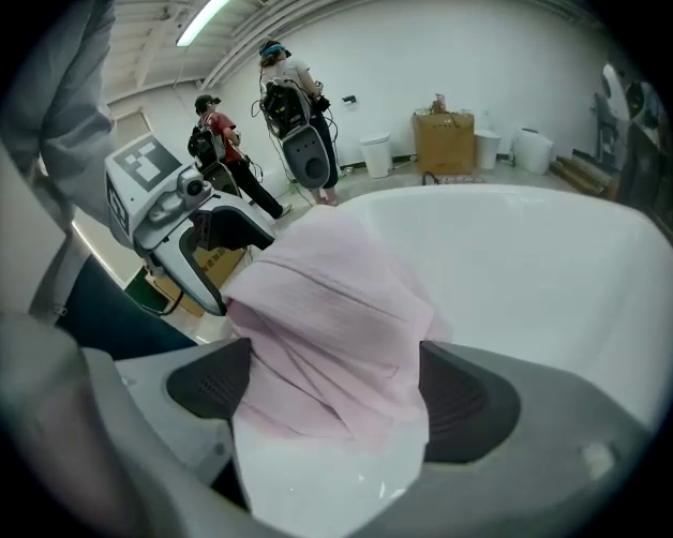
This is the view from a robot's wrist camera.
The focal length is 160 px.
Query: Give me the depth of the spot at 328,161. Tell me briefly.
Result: Relative to the camera, the spot at 328,161 sits at a depth of 107.6 centimeters.
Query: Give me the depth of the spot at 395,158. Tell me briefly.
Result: Relative to the camera, the spot at 395,158 sits at a depth of 211.2 centimeters.
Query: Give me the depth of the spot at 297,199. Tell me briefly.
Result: Relative to the camera, the spot at 297,199 sits at a depth of 235.5 centimeters.
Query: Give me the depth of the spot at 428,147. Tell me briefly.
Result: Relative to the camera, the spot at 428,147 sits at a depth of 128.9 centimeters.
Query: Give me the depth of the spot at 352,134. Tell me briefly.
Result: Relative to the camera, the spot at 352,134 sits at a depth of 204.0 centimeters.
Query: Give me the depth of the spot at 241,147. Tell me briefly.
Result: Relative to the camera, the spot at 241,147 sits at a depth of 261.8 centimeters.
